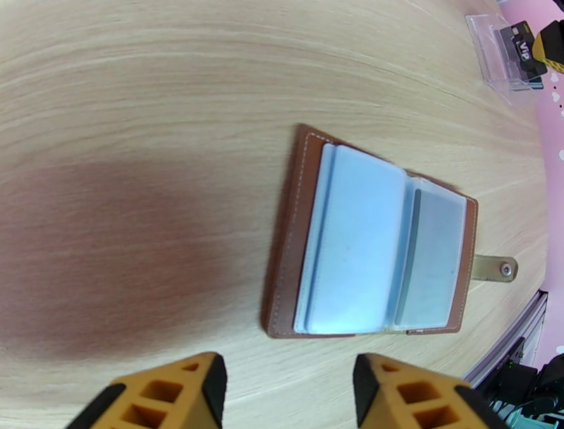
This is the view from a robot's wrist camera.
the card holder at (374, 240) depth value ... 152 mm.
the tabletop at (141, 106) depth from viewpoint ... 112 mm.
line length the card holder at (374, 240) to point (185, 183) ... 98 mm.
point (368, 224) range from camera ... 150 mm.
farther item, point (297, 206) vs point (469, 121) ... Point (469, 121).
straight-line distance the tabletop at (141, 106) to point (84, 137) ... 29 mm.
